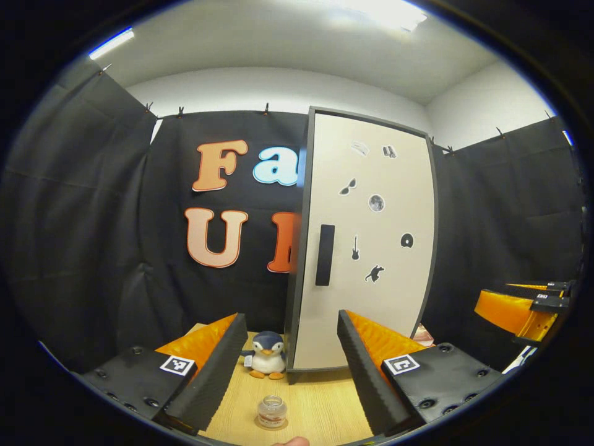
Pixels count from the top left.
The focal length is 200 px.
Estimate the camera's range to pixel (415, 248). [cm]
44.5 cm
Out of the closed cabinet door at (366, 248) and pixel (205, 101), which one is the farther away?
Pixel (205, 101)
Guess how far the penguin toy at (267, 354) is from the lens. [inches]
18.8 in
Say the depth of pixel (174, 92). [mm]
951 mm
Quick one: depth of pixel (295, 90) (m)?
1.234 m
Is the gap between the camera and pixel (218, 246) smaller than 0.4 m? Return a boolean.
False
